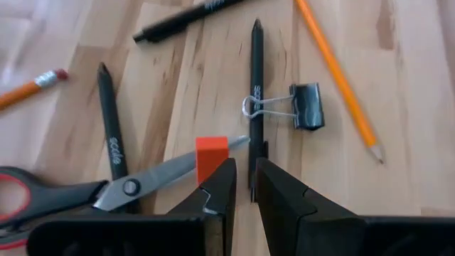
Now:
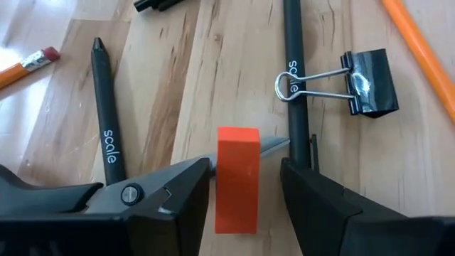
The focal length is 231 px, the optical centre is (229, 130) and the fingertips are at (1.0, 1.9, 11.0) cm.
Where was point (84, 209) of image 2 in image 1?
[97, 199]
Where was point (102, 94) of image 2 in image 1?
[108, 109]
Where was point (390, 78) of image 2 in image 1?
[320, 104]
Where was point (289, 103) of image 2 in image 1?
[251, 119]
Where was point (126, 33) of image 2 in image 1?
[125, 59]
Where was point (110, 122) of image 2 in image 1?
[114, 131]
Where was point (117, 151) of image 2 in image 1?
[120, 154]
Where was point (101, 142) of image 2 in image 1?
[107, 147]
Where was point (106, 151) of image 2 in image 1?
[112, 154]
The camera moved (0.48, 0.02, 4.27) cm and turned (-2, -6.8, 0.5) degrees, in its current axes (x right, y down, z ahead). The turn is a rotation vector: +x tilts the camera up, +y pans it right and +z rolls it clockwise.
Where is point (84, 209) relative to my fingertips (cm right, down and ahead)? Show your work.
Same point in image 1: (97, 199)
Lens distortion: small
Without the rotation = (97, 199) rotated by (2, 6.8, -0.5) degrees = (133, 188)
Disparity in x = 133 - 84 = 49 px
Pixels from centre = 133 - 229 = -96 px
Depth = (focal length · move right - pixels from centre · move ahead) / disparity = (231 · 0.48 - (-96) · 4.27) / 49 = (110.88 - (-409.92)) / 49 = 520.8 / 49 = 10.6 cm
Right of the camera = (x - centre x) · depth / focal length = (84 - 229) · 10.6 / 231 = -6.7 cm
Down from the camera = (y - centre y) · depth / focal length = (209 - 130) · 10.6 / 231 = 3.6 cm
From the fingertips = (right, down, depth) - fingertips = (-6.7, 3.6, 10.6) - (1.0, 1.9, 11.0) = (-7.7, 1.7, -0.4) cm
Is that point where the fingertips would close? no
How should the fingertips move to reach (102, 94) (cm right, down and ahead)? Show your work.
Same point in image 1: (108, 109)
Lens distortion: small
Without the rotation = (108, 109) rotated by (2, 6.8, -0.5) degrees = (140, 103)
Disparity in x = 140 - 102 = 38 px
Pixels from centre = 140 - 229 = -89 px
Depth = (focal length · move right - pixels from centre · move ahead) / disparity = (231 · 0.48 - (-89) · 4.27) / 38 = (110.88 - (-380.03)) / 38 = 490.91 / 38 = 12.9 cm
Right of the camera = (x - centre x) · depth / focal length = (102 - 229) · 12.9 / 231 = -7.1 cm
Down from the camera = (y - centre y) · depth / focal length = (94 - 130) · 12.9 / 231 = -2.0 cm
From the fingertips = (right, down, depth) - fingertips = (-7.1, -2.0, 12.9) - (1.0, 1.9, 11.0) = (-8.1, -3.9, 1.9) cm
Is that point where the fingertips would close? no
